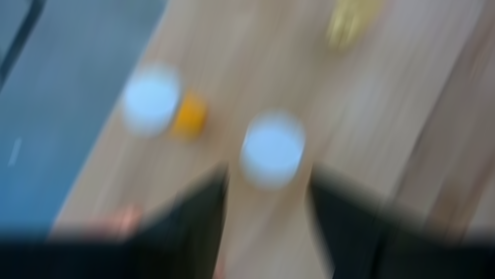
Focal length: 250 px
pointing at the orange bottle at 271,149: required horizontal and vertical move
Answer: left 0 millimeters and up 15 millimeters
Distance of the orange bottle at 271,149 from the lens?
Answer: about 109 millimeters
